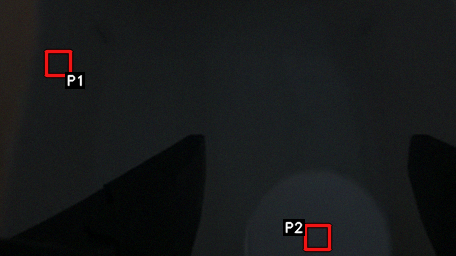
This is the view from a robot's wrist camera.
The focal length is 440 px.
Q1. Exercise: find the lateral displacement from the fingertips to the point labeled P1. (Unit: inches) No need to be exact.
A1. Left by 4 inches.

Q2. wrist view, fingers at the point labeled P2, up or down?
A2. Down.

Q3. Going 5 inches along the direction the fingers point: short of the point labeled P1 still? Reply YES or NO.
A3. NO.

